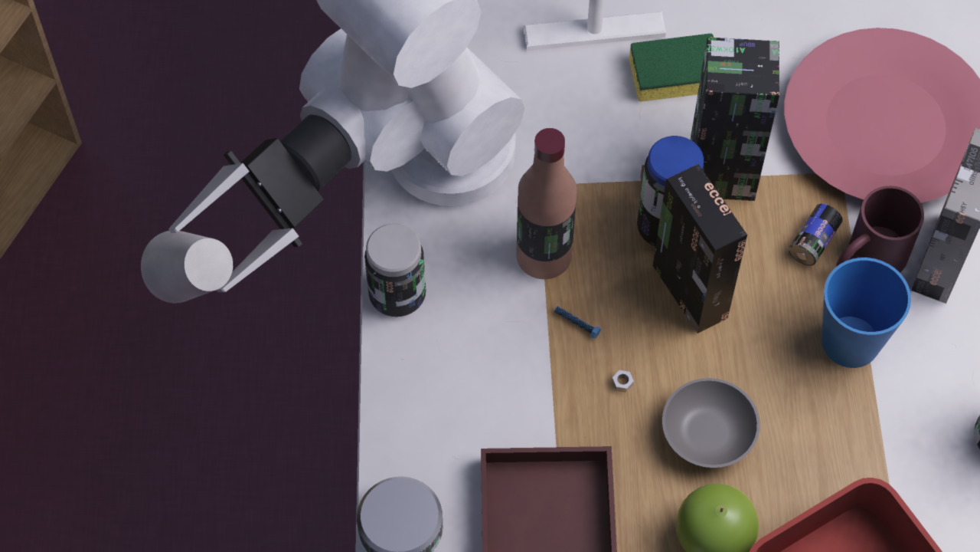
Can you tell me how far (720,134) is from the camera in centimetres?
204.8

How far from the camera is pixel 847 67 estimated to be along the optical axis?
223.5cm

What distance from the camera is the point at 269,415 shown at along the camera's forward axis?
2.94m

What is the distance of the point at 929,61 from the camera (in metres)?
2.23

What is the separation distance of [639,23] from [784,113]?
0.643 feet

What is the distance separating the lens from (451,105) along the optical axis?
2018 mm

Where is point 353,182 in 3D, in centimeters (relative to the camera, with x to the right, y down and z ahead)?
(-21.7, -14.9, 313.1)

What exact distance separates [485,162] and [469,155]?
44 mm

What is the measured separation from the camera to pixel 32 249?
10.083ft

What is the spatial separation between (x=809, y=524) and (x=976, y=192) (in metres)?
0.37

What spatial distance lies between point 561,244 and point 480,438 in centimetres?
21.9

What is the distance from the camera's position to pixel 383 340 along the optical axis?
2.08 metres

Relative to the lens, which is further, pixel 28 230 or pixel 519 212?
pixel 28 230

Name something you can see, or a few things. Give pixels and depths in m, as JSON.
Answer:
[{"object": "sponge", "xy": [668, 67], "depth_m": 2.210}, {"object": "bottle", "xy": [546, 209], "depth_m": 1.991}]

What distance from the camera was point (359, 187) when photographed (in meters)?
3.13

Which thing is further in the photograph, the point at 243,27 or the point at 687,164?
the point at 243,27

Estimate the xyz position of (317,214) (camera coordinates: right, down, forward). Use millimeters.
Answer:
(-271, -97, 3103)

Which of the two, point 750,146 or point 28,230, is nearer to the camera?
point 750,146
